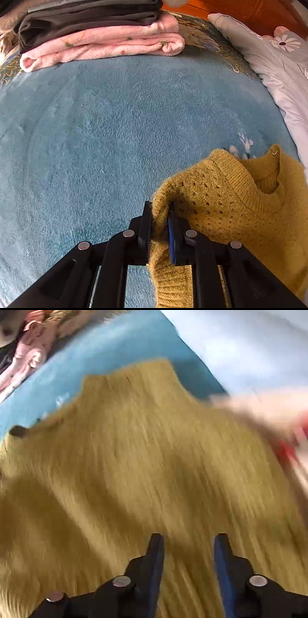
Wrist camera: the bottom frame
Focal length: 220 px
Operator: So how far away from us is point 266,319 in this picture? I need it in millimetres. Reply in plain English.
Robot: Relative to the camera, point 266,319 sits at a depth of 170mm.
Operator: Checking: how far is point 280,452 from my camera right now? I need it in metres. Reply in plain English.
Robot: The distance between the lens and point 280,452 is 0.139m.
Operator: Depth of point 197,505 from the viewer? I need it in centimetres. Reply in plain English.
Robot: The estimated depth of point 197,505 from the camera is 15.2cm.
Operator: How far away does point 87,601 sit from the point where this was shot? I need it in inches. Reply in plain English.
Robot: In this image, the depth of point 87,601 is roughly 2.7in.
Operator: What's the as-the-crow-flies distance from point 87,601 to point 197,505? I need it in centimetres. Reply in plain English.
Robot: Going straight from point 87,601 to point 197,505 covers 10.3cm.
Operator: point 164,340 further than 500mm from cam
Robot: no
